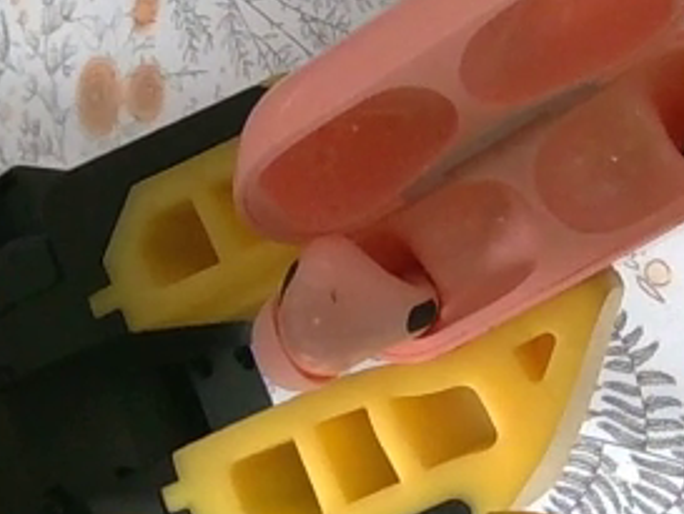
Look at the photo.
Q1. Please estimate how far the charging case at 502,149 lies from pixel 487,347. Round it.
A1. approx. 1 inch

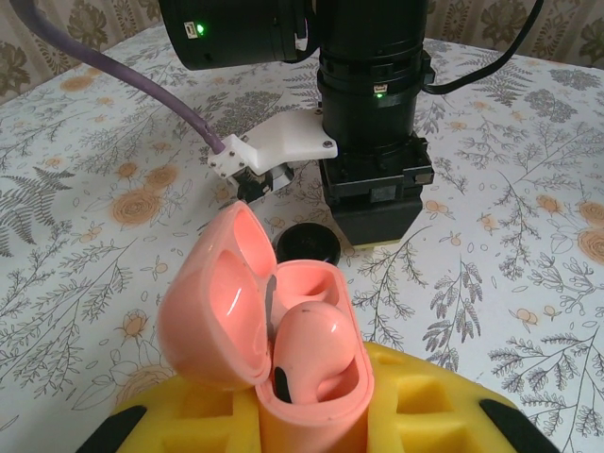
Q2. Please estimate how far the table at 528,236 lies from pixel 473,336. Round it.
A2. approx. 5 inches

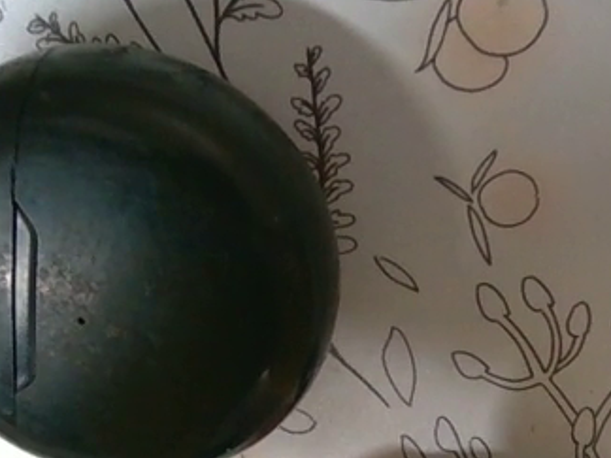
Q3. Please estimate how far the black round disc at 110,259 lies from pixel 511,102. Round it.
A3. approx. 2 inches

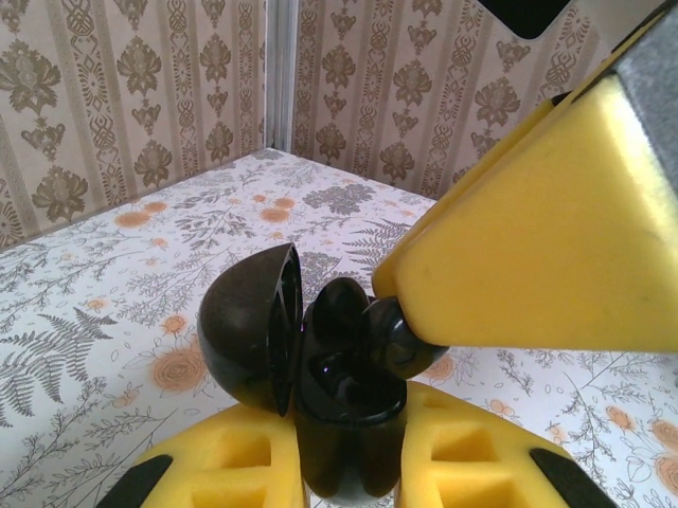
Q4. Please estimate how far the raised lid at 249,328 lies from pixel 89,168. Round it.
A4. approx. 23 inches

